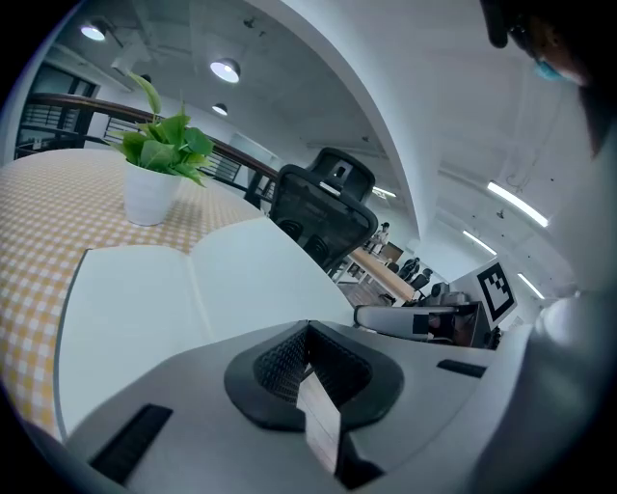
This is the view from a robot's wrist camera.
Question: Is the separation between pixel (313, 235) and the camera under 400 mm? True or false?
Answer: False.

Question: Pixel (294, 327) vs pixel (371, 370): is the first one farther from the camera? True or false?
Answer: True.

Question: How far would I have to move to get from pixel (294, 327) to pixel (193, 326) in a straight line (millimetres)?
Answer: 103

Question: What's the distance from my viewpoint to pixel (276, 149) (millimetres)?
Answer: 4332

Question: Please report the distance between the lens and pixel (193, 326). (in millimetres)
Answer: 107

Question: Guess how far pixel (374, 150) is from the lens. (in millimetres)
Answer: 3031

